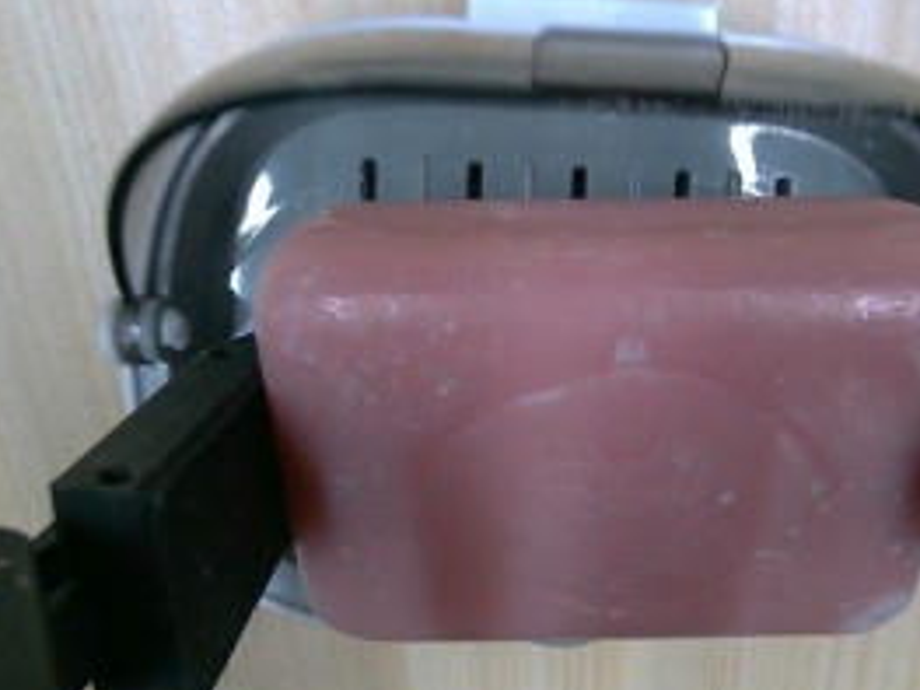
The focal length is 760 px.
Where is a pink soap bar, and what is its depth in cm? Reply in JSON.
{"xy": [620, 401], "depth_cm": 7.6}
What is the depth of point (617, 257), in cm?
7.4
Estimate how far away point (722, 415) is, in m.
0.077
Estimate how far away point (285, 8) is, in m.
0.132
